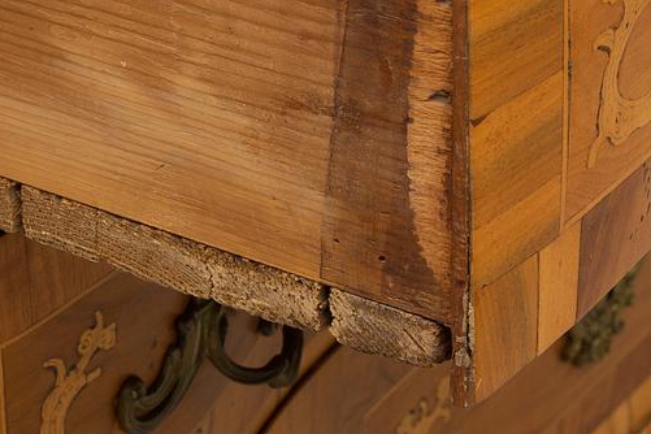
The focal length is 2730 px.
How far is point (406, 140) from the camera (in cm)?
88.0
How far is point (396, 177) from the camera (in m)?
0.886
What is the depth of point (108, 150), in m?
0.956
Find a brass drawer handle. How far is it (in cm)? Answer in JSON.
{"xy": [190, 360], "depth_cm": 120.5}
